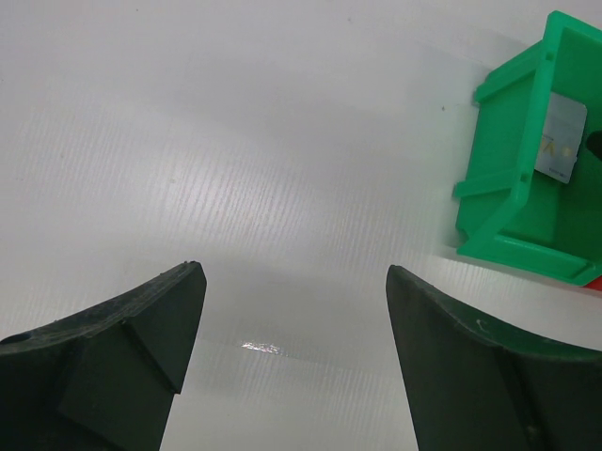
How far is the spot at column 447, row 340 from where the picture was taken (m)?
0.083 m.
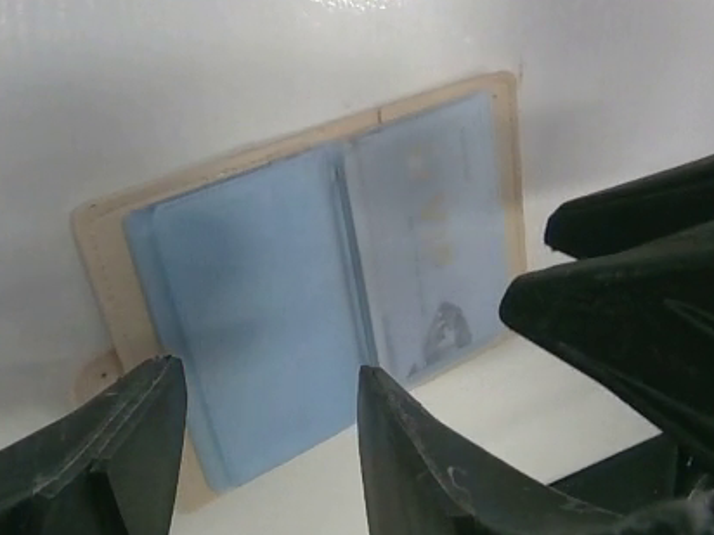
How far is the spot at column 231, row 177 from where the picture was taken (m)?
0.195 m.
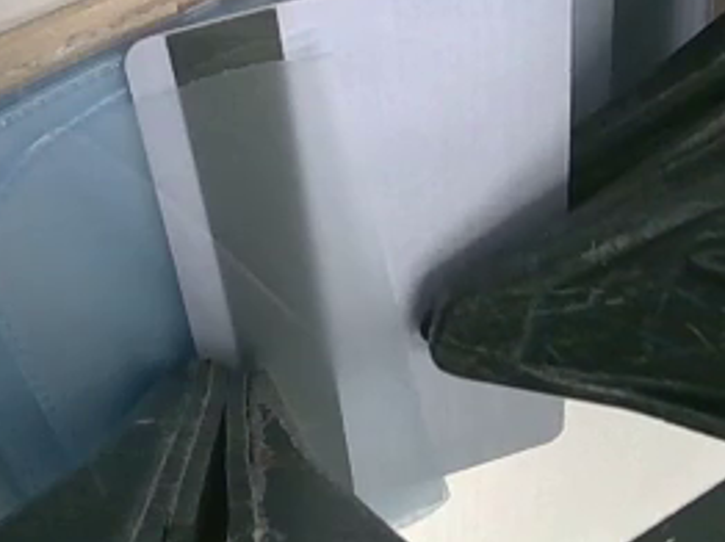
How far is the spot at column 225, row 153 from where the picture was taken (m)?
0.130 m.
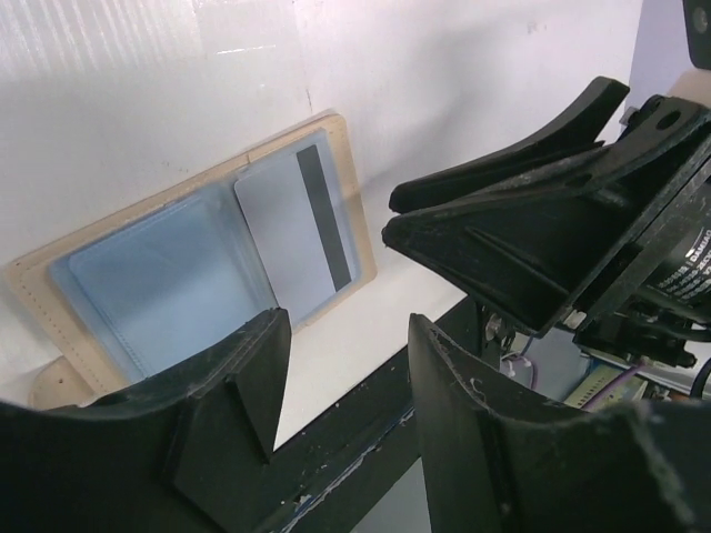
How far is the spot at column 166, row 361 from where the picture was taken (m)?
0.194 m.
